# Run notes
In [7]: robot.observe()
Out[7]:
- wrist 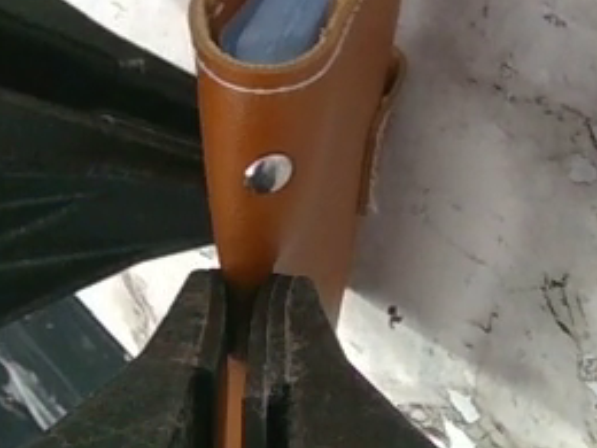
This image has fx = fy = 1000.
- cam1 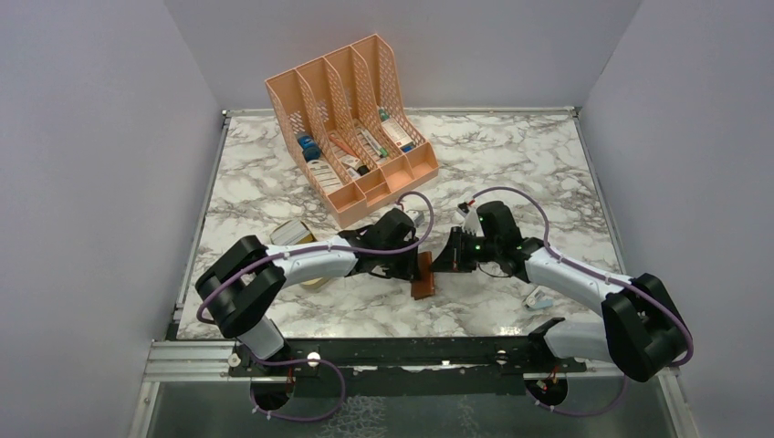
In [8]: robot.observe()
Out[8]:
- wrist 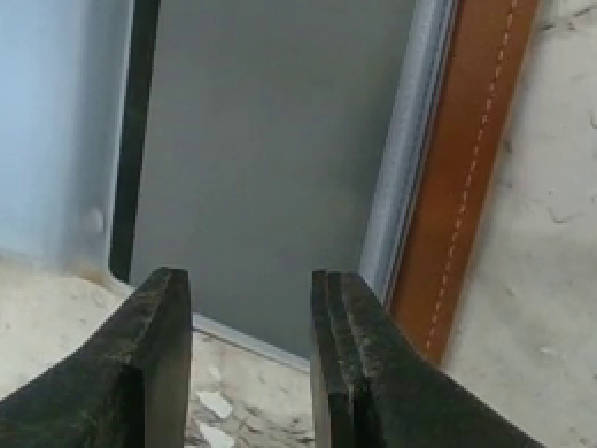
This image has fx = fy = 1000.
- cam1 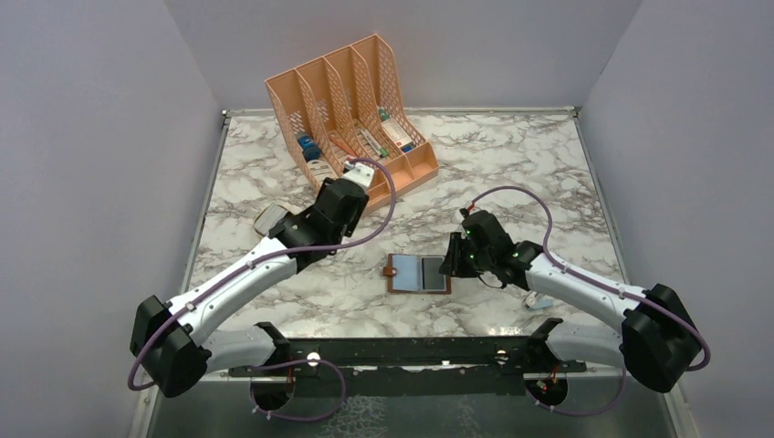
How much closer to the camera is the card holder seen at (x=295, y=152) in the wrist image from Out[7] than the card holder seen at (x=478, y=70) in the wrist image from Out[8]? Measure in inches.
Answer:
1.4
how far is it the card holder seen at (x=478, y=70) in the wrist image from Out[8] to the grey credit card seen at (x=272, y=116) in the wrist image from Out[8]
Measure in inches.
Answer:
1.5
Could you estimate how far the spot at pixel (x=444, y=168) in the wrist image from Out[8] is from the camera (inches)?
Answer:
6.9
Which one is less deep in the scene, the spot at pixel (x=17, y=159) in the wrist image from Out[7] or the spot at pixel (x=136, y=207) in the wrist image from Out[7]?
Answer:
spot at pixel (x=17, y=159) in the wrist image from Out[7]
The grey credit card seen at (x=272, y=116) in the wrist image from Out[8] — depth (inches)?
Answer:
7.1
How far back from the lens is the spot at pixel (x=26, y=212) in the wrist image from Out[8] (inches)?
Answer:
8.3
